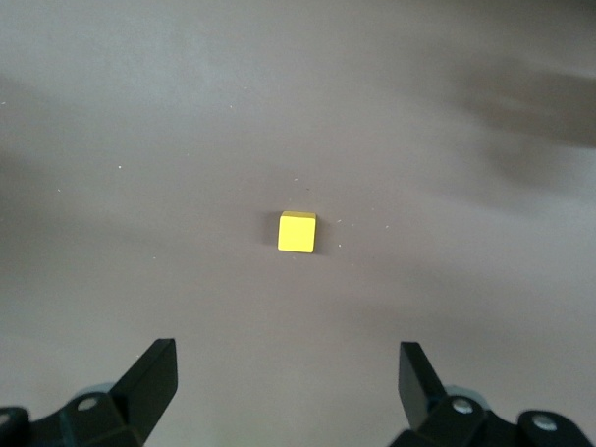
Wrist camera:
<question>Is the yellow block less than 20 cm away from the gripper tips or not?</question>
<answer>No</answer>
